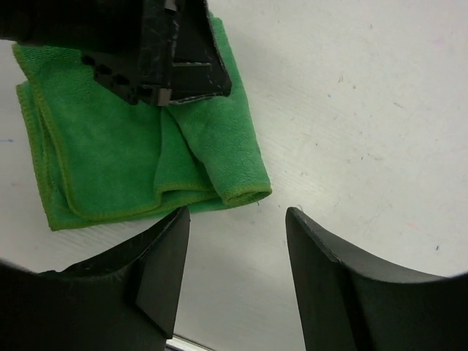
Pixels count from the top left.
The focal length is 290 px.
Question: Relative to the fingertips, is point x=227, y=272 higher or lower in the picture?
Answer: lower

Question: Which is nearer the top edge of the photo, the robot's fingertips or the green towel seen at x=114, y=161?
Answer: the green towel seen at x=114, y=161

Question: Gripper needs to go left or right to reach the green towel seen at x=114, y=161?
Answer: left

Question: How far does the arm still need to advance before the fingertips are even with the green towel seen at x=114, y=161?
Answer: ~7 centimetres

